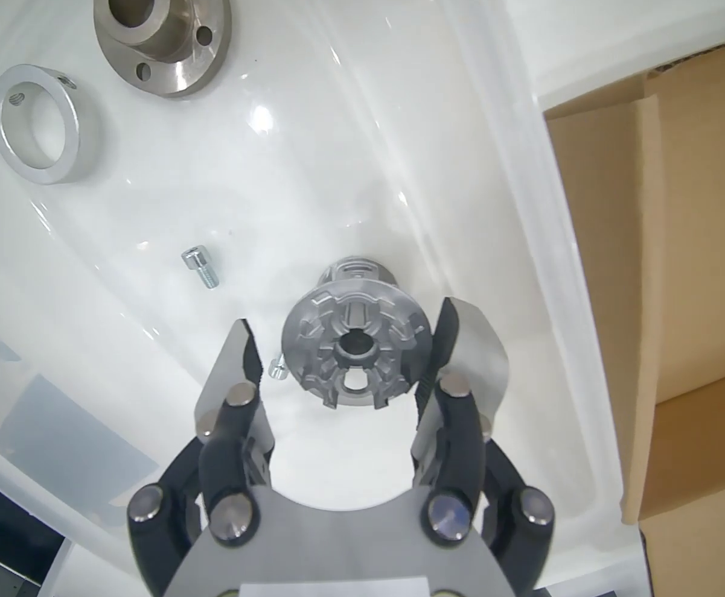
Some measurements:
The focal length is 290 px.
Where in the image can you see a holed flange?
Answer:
(160, 38)
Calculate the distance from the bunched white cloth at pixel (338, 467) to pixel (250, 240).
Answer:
I can't see the bunched white cloth here.
